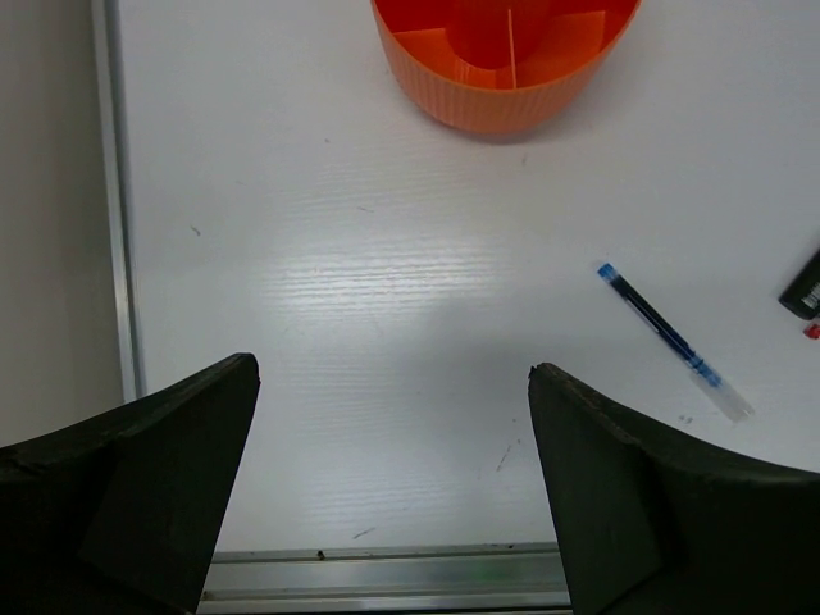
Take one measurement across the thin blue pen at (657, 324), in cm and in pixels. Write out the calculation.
Physical span ≈ 14.3 cm
Edges: (603, 266), (744, 417)
Span in the image = √((744 − 603)² + (417 − 266)²) = 207 px
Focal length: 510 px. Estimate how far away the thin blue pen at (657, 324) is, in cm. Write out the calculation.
Depth = focal length × physical span / span in the image = 510 × 14.3 / 207 = 35.2 cm
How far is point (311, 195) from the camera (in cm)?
36.2
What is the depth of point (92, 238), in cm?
38.0
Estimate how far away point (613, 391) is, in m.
0.35
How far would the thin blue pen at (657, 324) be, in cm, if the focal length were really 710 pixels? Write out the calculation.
Depth = focal length × physical span / span in the image = 710 × 14.3 / 207 = 49.0 cm
